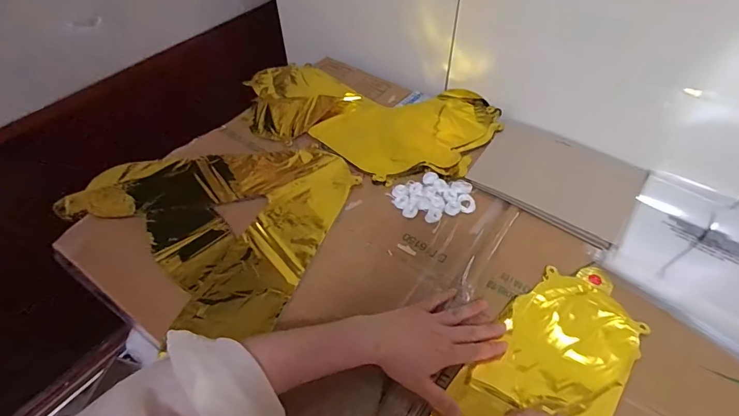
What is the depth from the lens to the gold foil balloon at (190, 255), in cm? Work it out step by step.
Edge pixels: (52, 205), (359, 183)
Actual span across the view ~ 42.8 cm
Span in pixels = sqrt((359 - 52)**2 + (205 - 183)**2) = 308 px
Focal length ~ 410 px
Distance from the camera = focal length * actual span / span in pixels = 410 * 42.8 / 308 = 57.0 cm
